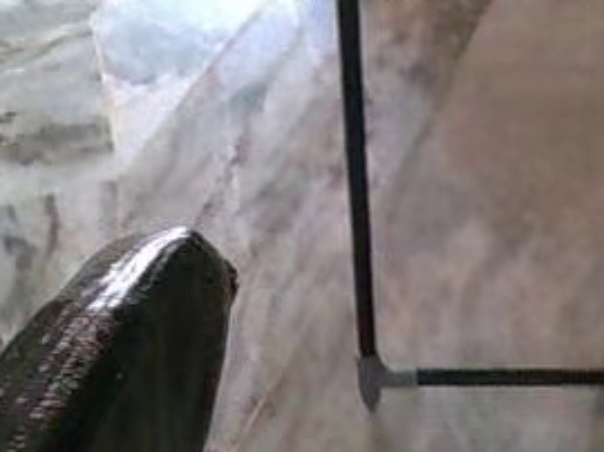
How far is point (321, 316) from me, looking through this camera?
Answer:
Estimated at 961 millimetres.
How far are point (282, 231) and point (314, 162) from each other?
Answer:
They're about 107 millimetres apart.
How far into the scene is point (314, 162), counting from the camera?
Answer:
Roughly 1094 millimetres.
